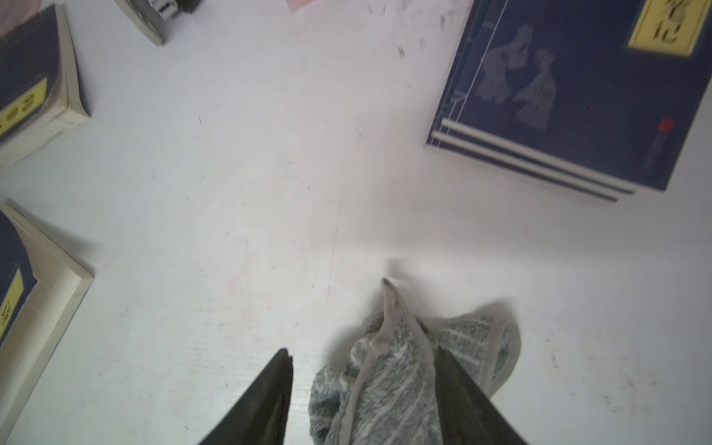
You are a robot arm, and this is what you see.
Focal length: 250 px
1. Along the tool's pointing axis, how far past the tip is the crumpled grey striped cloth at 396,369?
about 23 millimetres
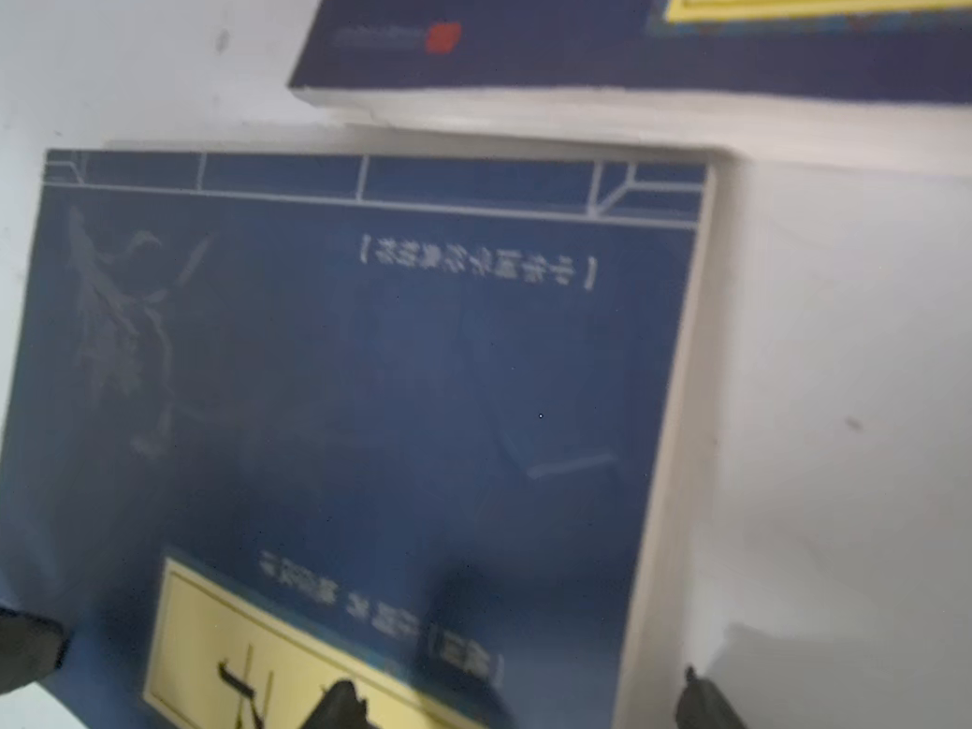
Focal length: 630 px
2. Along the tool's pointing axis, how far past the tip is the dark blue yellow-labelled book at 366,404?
about 41 millimetres
